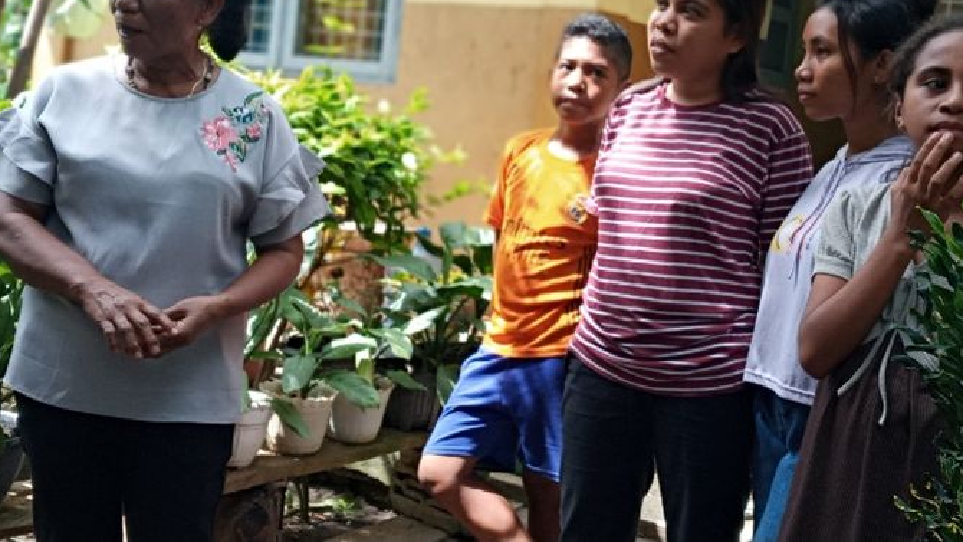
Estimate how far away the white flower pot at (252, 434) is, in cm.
358.4
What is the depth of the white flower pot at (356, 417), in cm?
402.7
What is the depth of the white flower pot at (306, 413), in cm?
383.8
